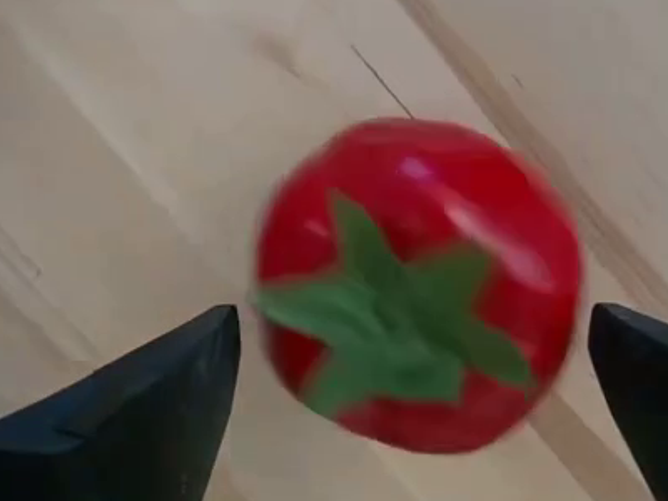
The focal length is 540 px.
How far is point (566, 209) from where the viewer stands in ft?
0.46

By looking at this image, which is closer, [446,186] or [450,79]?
[446,186]

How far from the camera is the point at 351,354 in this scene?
0.10 metres

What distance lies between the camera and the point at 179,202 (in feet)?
0.53

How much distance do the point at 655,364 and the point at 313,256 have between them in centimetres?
5.9

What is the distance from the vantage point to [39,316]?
183 mm

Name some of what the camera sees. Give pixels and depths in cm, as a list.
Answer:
- red tomato (414,286): 9.0 cm

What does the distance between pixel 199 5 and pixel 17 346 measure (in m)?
0.13

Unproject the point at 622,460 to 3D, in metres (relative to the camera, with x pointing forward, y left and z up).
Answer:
(0.153, -0.084, -0.061)

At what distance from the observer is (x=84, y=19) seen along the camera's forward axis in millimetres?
156

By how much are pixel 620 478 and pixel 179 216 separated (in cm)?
15.1

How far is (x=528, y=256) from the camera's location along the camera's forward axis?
92 millimetres

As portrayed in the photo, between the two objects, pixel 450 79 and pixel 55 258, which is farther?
pixel 55 258

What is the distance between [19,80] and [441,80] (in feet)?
0.41

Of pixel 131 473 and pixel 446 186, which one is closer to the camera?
pixel 131 473

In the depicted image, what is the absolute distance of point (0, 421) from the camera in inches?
2.52

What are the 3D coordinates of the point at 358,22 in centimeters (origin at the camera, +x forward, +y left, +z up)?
(14.0, -0.7, 6.0)

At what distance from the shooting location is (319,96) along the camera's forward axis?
147mm
